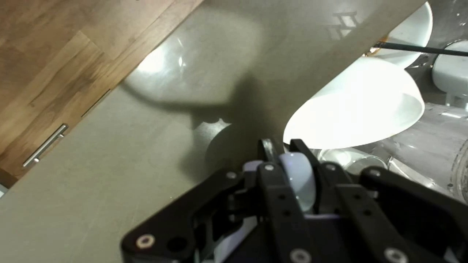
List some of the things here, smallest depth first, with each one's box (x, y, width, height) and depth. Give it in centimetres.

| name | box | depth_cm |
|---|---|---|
| black utensil handle | [374, 42, 94, 15] | 29.8 |
| white bowl | [283, 57, 141, 92] | 30.9 |
| white bowl | [372, 2, 61, 66] | 31.9 |
| clear drinking glass | [312, 148, 76, 27] | 36.1 |
| white bowl | [432, 40, 36, 60] | 37.4 |
| wooden drawer | [0, 0, 201, 186] | 99.5 |

